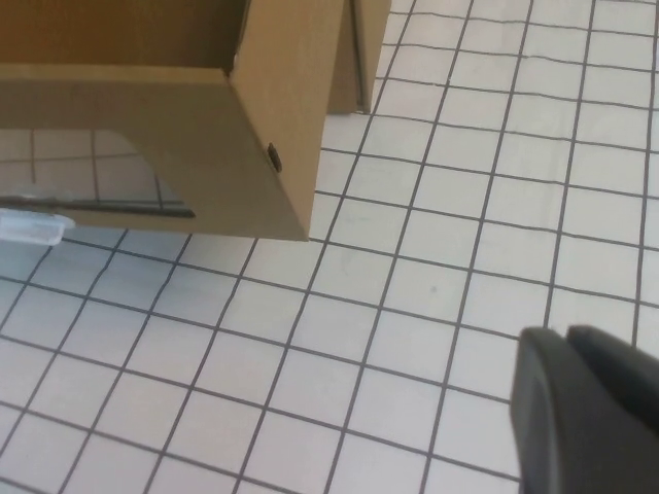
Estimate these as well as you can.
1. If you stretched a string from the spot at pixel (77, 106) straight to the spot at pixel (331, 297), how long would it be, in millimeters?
Around 228 mm.
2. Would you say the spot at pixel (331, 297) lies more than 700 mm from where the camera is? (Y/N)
N.
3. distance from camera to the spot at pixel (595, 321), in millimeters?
Around 365 mm.
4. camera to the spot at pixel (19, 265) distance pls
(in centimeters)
Around 44.6 cm.
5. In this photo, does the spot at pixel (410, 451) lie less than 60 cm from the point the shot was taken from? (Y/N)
Y.
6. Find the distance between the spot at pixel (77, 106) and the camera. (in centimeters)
Around 19.8 cm.
